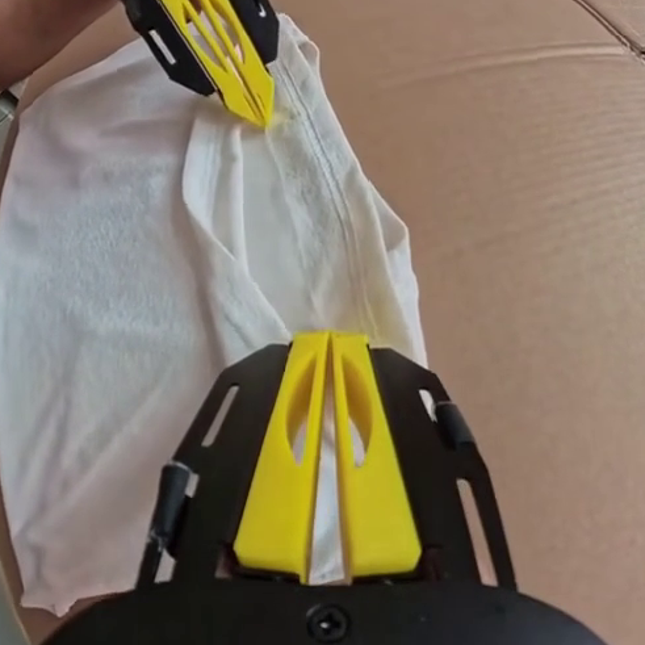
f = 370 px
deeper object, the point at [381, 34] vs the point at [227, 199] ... point at [381, 34]
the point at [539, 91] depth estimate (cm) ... 32.4
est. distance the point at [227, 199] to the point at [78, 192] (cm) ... 22.3
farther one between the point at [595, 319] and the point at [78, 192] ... point at [78, 192]
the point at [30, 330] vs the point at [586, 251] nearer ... point at [586, 251]
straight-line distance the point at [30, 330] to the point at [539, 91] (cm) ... 63.5
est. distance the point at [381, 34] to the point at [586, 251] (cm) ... 35.5
